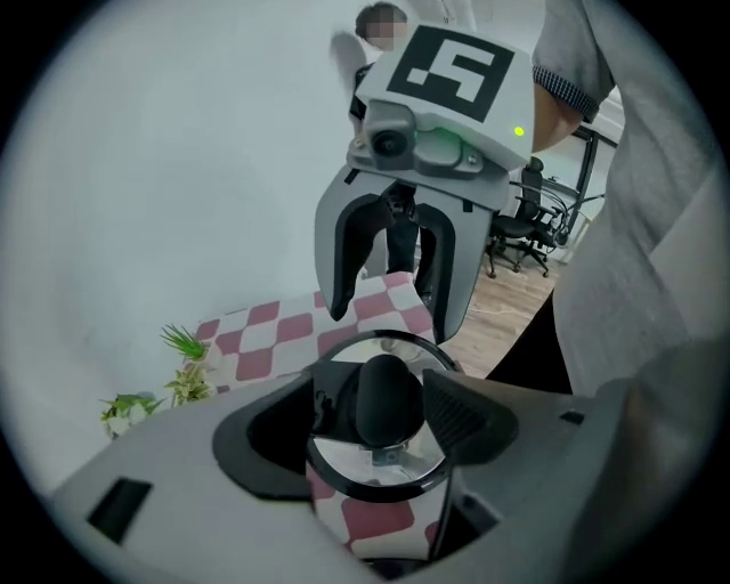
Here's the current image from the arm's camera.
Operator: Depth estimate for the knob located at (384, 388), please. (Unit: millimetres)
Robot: Looks like 149 millimetres.
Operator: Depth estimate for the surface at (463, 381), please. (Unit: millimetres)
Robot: Looks like 72 millimetres.
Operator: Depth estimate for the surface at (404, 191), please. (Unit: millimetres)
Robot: Looks like 122 millimetres.
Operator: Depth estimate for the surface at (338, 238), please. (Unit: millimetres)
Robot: Looks like 122 millimetres.
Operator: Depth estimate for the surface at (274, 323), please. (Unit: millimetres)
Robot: Looks like 352 millimetres.
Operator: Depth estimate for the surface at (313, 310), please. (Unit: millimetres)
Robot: Looks like 369 millimetres.
